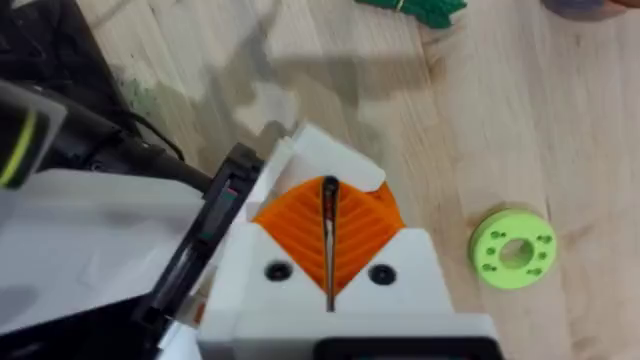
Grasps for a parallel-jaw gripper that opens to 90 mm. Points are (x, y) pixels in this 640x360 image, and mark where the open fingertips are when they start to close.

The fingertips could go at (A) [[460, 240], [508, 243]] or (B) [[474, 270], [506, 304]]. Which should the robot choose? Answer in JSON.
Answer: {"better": "A", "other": "finger_hits_object"}

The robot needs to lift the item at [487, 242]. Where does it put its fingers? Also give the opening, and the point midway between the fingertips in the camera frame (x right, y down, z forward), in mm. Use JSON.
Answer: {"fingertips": [[472, 279], [509, 245]], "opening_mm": 56, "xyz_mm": [186, 99, 410]}

